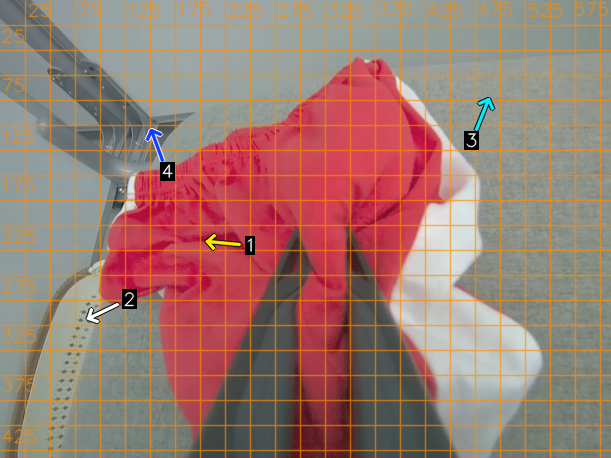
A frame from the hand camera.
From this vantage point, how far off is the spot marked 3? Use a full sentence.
The distance between the lens and the spot marked 3 is 19.7cm.
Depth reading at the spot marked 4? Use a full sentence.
From where the picture was taken, the spot marked 4 is about 68.9cm away.
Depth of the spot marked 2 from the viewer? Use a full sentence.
The camera is separated from the spot marked 2 by 51.0cm.
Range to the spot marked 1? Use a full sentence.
In this image, the depth of the spot marked 1 is roughly 18.2cm.
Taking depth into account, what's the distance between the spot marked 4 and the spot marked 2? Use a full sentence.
The direct distance between the spot marked 4 and the spot marked 2 works out to 40.7cm.
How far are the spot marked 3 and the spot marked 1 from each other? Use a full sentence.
The actual distance between the spot marked 3 and the spot marked 1 is close to 20.1cm.
